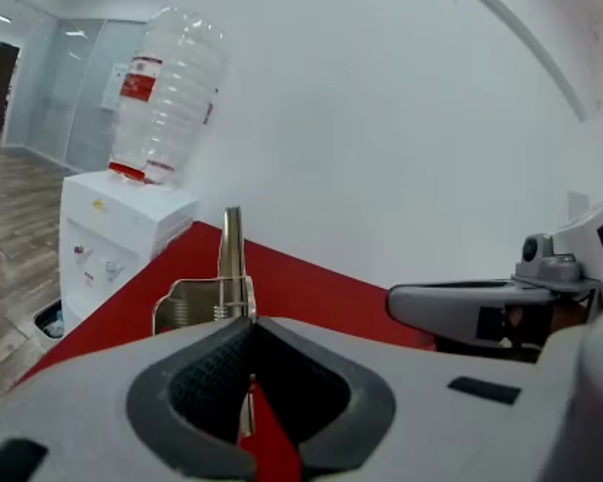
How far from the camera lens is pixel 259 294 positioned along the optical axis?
0.49 meters

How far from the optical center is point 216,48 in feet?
1.24

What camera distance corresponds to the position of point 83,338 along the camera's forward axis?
0.19m

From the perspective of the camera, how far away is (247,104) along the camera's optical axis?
0.58m

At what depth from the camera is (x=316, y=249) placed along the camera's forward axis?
771mm

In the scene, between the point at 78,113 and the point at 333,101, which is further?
the point at 78,113

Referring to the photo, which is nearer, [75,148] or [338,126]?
[338,126]

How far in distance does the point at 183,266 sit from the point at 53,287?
1215 mm

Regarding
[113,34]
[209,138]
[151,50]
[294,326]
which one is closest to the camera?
[294,326]

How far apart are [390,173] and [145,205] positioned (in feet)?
2.41

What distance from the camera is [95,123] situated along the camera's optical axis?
2026 mm

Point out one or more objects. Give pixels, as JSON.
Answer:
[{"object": "clip", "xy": [221, 294]}]

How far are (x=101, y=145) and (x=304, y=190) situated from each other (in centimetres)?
344.5

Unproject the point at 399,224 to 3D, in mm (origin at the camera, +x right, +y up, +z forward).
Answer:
(349, 53, 781)

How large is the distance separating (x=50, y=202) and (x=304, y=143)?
2.59 meters

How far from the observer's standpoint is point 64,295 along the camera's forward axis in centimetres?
44.4

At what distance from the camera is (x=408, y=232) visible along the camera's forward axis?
79.7 centimetres

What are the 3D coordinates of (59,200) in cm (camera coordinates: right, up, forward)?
(-248.9, 33.7, 140.4)
